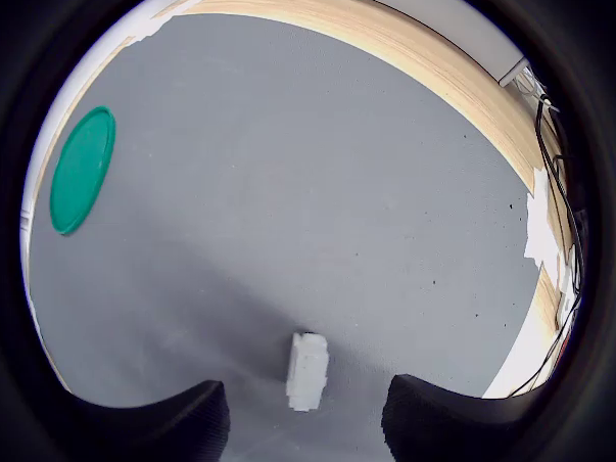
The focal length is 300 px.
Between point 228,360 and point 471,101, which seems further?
point 471,101

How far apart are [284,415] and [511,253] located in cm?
14.1

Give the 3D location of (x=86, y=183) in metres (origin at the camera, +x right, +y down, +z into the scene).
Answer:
(-0.123, -0.027, 0.103)

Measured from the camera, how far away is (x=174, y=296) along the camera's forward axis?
0.10m

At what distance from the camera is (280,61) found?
0.12 m

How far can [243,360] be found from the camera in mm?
101

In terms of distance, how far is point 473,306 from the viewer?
0.358ft

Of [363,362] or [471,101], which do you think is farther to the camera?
[471,101]

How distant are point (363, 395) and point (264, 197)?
0.09 meters

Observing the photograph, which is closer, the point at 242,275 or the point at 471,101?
the point at 242,275

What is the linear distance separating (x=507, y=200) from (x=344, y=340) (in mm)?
116

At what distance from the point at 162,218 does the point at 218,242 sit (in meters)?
0.03

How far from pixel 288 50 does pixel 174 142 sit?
7.7cm

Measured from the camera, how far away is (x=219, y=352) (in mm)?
101

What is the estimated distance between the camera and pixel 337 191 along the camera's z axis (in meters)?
0.11

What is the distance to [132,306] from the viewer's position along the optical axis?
101 mm

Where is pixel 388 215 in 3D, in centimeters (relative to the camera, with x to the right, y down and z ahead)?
(3.2, -0.6, 11.2)

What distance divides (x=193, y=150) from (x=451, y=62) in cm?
17.3

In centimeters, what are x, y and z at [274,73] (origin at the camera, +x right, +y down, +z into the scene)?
(-1.6, -7.8, 11.9)

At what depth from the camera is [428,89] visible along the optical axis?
12.4 centimetres

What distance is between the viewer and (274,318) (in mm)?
104
